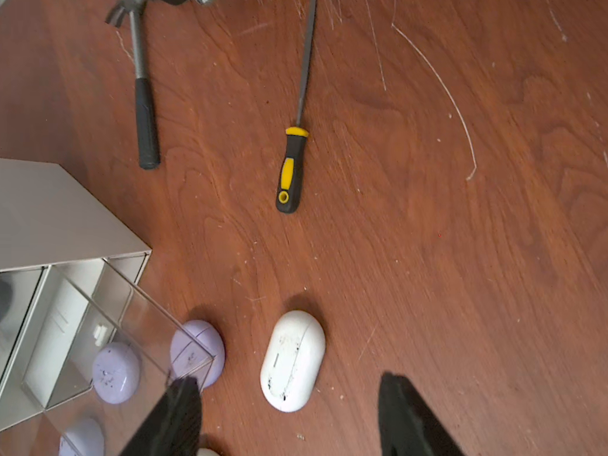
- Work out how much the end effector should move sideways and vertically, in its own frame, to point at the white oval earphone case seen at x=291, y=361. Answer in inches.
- left by 0.1 in, then down by 5.5 in
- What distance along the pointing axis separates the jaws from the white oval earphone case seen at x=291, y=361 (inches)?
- 5.1 in
